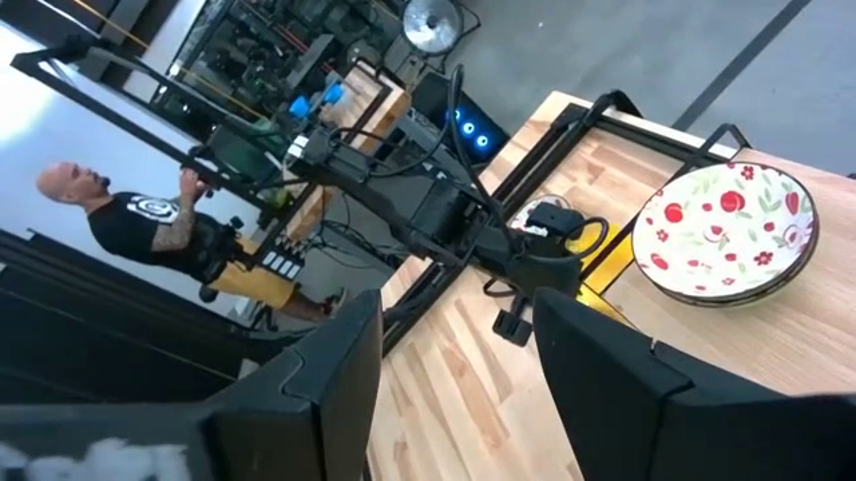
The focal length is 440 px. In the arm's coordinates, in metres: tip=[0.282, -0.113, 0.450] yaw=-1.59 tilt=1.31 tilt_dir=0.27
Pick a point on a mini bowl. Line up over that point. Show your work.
Mini bowl: pixel (726, 225)
Spot straight below the gripper: below the picture
Gap right in the picture ≈ 0.059 m
Gap up in the picture ≈ 0.207 m
Picture right, in the arm's axes = (cos(yaw), sin(yaw)) = (cos(-1.59), sin(-1.59)) = (-0.019, -1.000)
Picture up, in the arm's axes = (-sin(yaw), cos(yaw)) = (1.000, -0.019)
Move = gap right · picture right + gap up · picture up = 0.059 · (-0.019, -1.000) + 0.207 · (1.000, -0.019) = (0.206, -0.063) m
Goal = tip + move = (0.282, -0.113) + (0.206, -0.063) = (0.488, -0.176) m
Distance to move = √(0.206² + (-0.063)²) = 0.215 m
Lined up before the move (within 0.02 m)? 0.215 ≥ 0.02, so no
